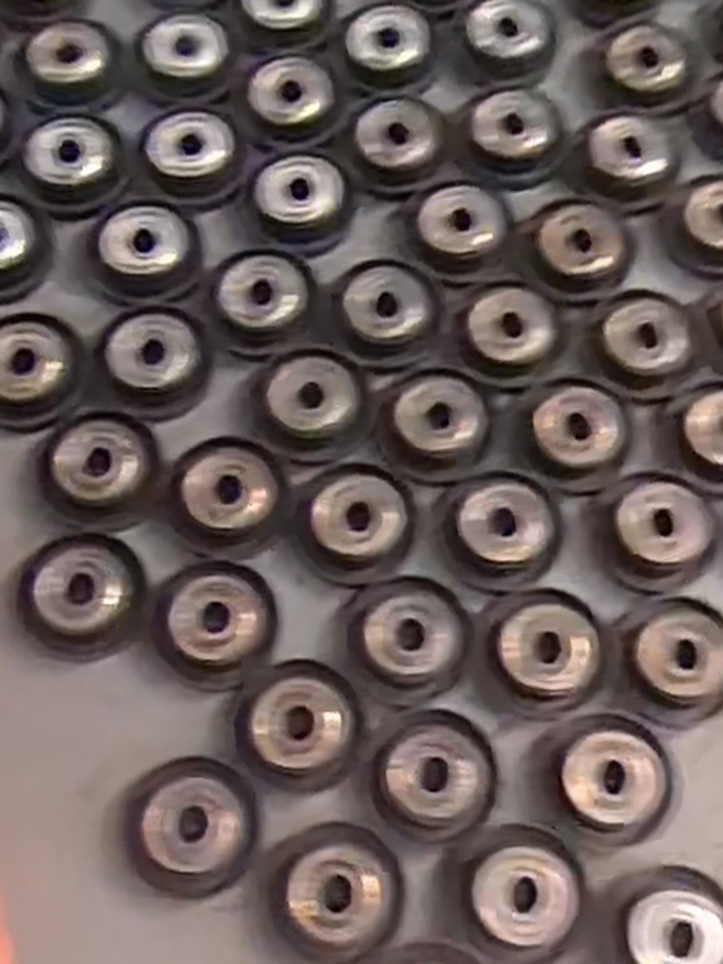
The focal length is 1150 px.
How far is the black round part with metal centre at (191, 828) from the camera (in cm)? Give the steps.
Edge pixels: (191, 757), (191, 898)
True span ≈ 3.3 cm
Apparent span = 898 - 757 = 141 px
Distance from the camera = focal length * true span / apparent span = 1150 * 3.3 / 141 = 26.9 cm
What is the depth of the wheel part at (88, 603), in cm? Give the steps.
Edge pixels: (15, 595), (144, 595)
True span ≈ 3.2 cm
Apparent span = 144 - 15 = 129 px
Distance from the camera = focal length * true span / apparent span = 1150 * 3.2 / 129 = 28.5 cm
